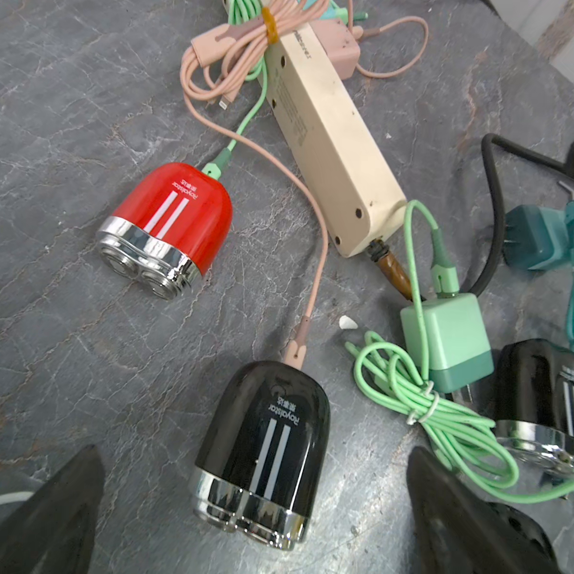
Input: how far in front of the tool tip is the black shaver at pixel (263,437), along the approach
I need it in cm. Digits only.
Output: 3.2
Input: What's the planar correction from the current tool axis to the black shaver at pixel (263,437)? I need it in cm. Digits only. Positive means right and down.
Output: [0.2, 2.9]
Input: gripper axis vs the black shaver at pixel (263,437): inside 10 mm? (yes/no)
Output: No.
